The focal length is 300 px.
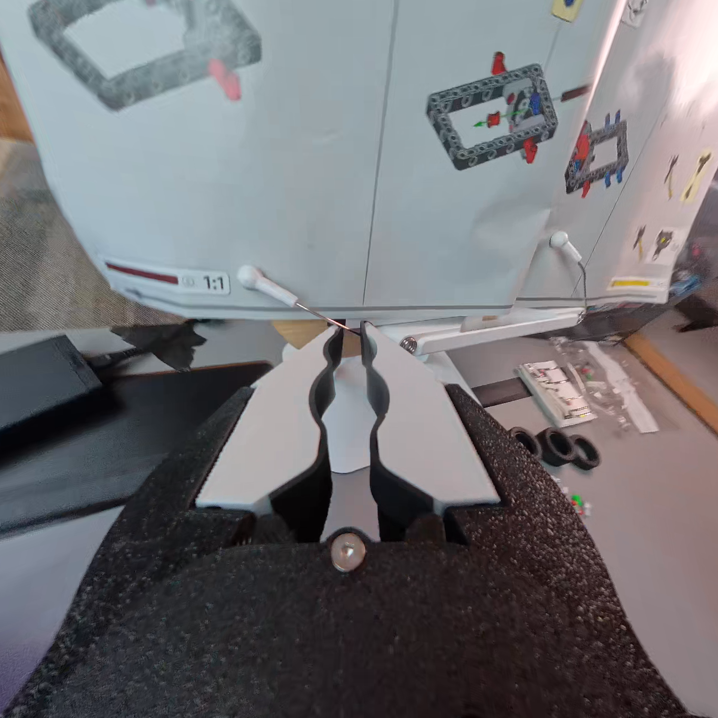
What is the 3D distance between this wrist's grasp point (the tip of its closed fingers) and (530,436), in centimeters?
30.7

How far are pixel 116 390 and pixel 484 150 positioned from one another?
0.33 meters

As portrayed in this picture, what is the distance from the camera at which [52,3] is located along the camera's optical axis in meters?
0.09

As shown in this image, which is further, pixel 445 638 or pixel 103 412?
pixel 103 412

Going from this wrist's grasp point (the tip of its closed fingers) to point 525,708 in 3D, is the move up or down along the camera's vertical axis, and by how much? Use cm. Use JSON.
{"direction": "down", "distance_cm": 5.8}

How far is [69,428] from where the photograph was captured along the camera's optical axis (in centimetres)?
23.8

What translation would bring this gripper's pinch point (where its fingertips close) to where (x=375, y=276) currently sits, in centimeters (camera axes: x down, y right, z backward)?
(-2.9, 0.9, -0.6)

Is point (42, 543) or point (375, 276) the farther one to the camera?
point (42, 543)

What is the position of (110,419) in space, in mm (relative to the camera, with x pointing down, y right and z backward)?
(51, -207, -251)

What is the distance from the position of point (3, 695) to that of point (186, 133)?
286 mm

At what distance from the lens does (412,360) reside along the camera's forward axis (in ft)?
0.35

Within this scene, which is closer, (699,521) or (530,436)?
(530,436)

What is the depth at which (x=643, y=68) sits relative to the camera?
170mm

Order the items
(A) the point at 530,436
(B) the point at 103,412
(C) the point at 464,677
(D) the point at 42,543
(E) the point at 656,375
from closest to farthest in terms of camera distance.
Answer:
1. (C) the point at 464,677
2. (D) the point at 42,543
3. (B) the point at 103,412
4. (A) the point at 530,436
5. (E) the point at 656,375

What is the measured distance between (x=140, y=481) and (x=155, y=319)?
3.628 ft

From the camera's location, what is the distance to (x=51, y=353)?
24.3 cm

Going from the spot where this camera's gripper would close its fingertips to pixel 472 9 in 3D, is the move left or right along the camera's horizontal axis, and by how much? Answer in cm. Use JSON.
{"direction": "right", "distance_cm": 4.4}

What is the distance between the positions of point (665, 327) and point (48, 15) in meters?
0.94

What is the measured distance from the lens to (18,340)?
0.27m

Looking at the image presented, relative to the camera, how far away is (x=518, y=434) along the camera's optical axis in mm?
361

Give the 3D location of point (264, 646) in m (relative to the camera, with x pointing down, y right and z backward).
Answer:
(0.040, -0.013, -0.042)

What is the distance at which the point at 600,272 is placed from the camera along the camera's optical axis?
0.25m

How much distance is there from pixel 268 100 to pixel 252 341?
264mm

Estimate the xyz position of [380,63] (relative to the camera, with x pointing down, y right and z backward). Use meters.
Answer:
(-0.114, 0.008, -0.116)

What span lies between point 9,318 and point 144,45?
1366mm

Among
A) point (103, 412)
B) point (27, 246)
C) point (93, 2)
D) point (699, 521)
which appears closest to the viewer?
point (93, 2)

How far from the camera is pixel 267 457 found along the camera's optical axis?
0.07 m
